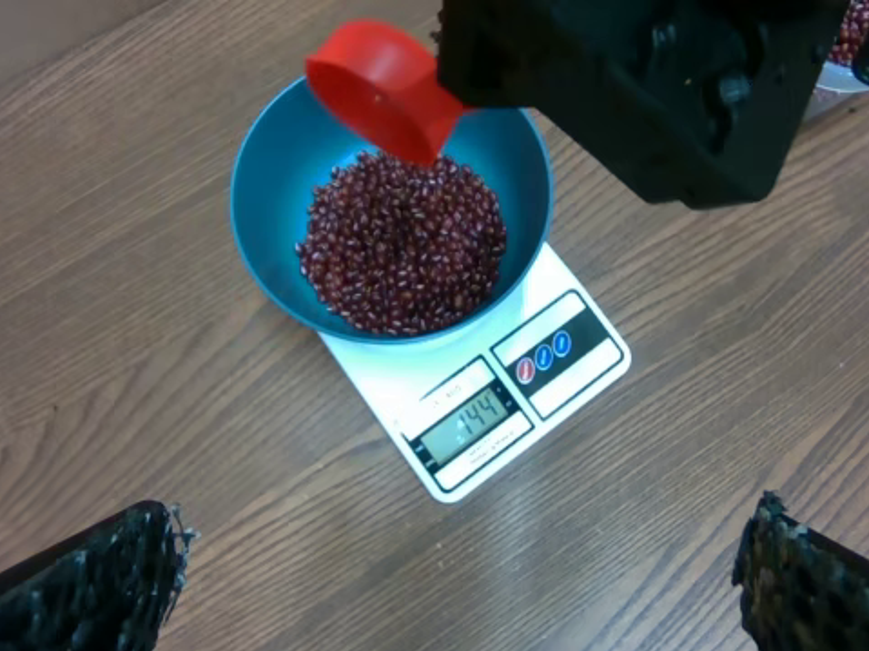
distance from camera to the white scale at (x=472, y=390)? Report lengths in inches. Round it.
about 14 in
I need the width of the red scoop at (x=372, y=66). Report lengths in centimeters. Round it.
about 6 cm
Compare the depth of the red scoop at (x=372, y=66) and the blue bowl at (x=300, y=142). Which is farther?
the blue bowl
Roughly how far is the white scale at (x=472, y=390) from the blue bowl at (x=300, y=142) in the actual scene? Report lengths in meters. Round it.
about 0.18 m
